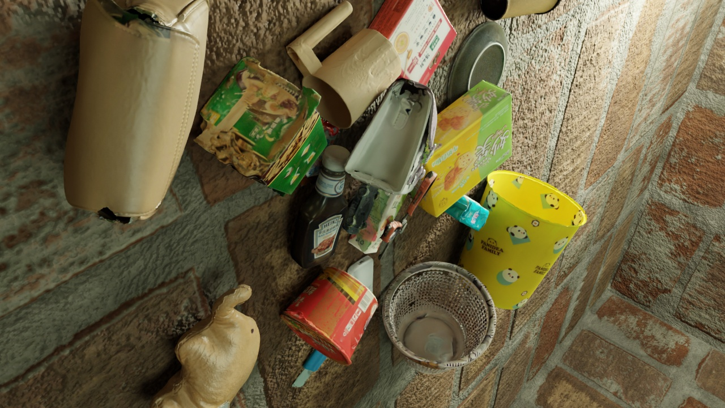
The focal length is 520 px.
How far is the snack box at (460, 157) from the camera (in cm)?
93.8
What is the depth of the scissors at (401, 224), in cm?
88.4
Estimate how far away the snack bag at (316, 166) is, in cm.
72.1
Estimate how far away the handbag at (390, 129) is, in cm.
73.2
